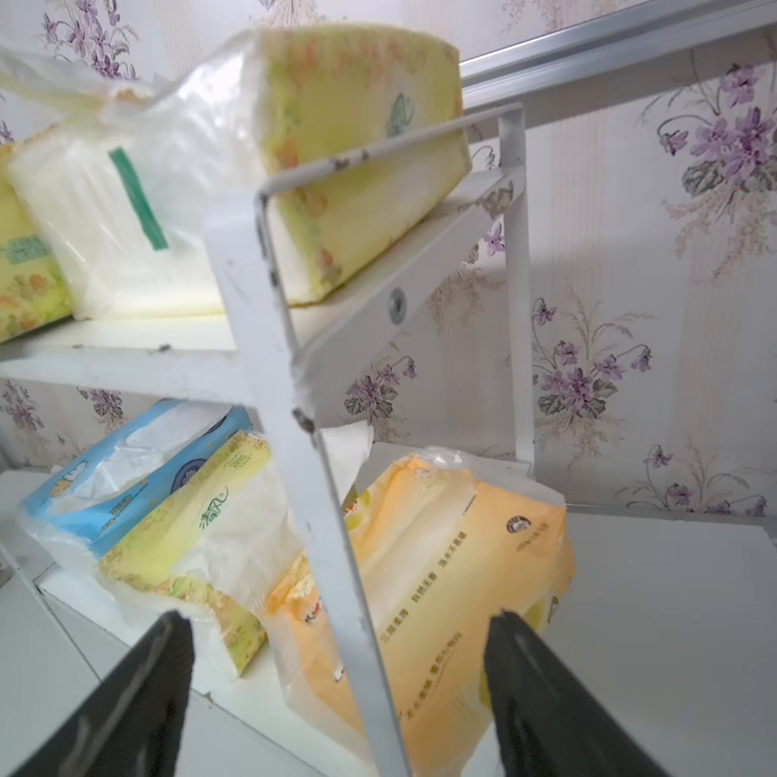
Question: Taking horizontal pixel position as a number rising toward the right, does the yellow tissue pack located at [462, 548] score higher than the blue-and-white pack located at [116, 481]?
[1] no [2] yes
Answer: [2]

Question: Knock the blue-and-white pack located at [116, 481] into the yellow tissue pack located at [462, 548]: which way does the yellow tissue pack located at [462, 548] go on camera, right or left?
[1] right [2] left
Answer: [1]

